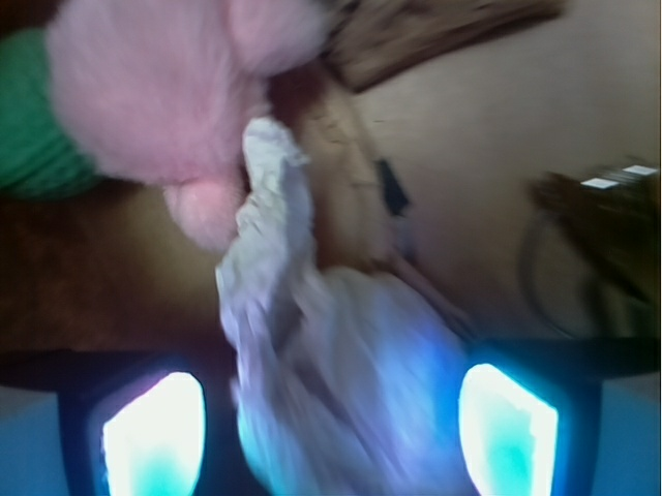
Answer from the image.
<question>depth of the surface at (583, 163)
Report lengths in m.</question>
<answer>Relative to the camera, the surface at (583, 163) sits at a depth of 0.074 meters.</answer>
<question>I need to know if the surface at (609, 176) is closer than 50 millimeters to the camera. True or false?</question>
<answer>false</answer>
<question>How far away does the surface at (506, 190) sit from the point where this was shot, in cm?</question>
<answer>The depth of the surface at (506, 190) is 8.0 centimeters.</answer>
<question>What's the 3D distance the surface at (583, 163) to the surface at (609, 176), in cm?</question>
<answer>Going straight from the surface at (583, 163) to the surface at (609, 176) covers 0.7 centimeters.</answer>
